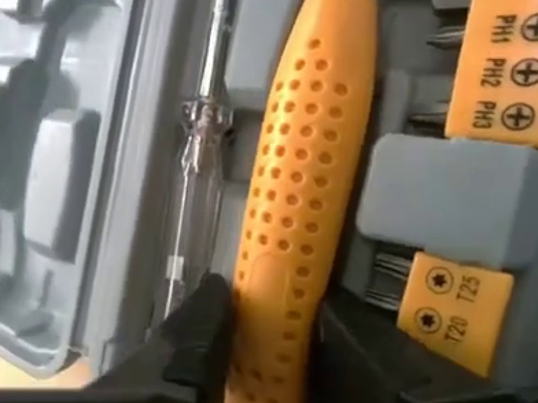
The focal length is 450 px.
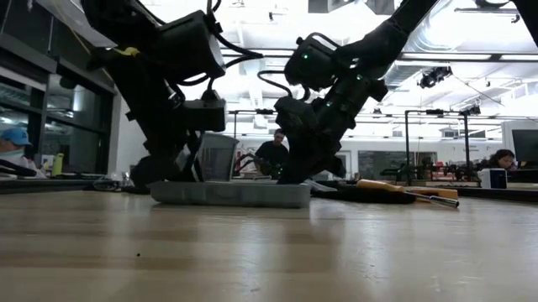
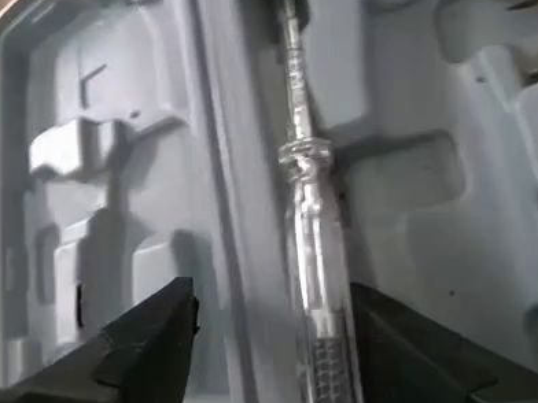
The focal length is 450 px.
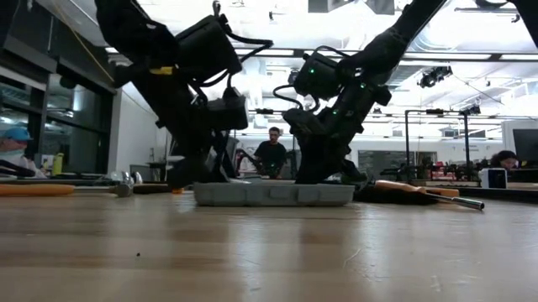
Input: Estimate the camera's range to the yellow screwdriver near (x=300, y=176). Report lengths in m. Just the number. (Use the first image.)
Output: 0.082
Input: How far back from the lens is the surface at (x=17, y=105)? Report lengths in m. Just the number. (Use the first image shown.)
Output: 0.124
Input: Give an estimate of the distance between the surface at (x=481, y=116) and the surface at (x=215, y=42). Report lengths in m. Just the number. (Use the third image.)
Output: 0.060
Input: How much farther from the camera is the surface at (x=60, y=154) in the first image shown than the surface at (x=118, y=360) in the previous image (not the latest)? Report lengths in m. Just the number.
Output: 0.050
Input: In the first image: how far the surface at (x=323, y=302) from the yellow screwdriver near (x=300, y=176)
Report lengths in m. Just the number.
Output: 0.026
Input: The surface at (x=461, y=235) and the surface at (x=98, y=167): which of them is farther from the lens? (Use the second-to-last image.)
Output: surface at (x=98, y=167)
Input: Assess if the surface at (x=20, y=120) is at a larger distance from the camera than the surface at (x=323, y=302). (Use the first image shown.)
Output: Yep
